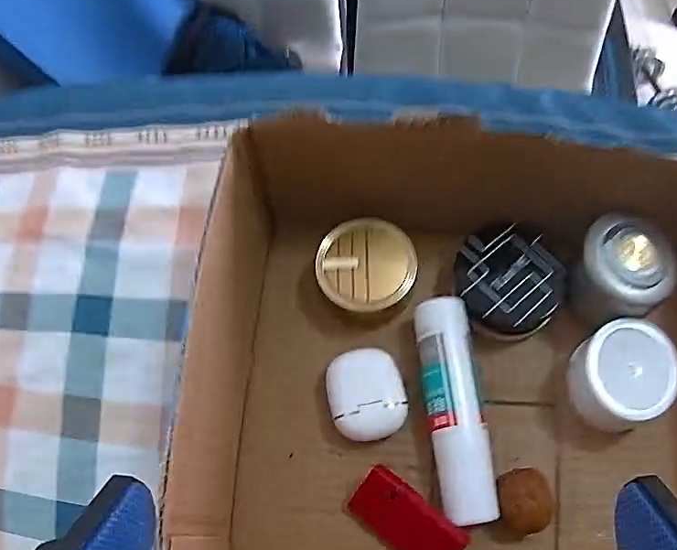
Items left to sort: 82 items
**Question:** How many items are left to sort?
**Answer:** There are 82 items left to sort.

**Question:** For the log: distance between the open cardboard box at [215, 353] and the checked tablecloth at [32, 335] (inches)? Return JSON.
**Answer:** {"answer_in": 7}

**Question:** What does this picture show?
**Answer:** It shows a cardboard box of assorted small objects resting on a checked cloth, seen from above.

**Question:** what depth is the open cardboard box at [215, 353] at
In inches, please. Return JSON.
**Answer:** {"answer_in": 11}

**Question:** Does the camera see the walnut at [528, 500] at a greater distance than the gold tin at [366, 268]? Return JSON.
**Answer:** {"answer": false}

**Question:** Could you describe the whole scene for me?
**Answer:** An open cardboard box sits on a checked cloth and holds a mix of small items, including round containers, a white tube, a white rounded case, a red object and a small brown ball-like object. Two blue gripper tips show at the bottom corners, and some pale and blue things are visible in the background.

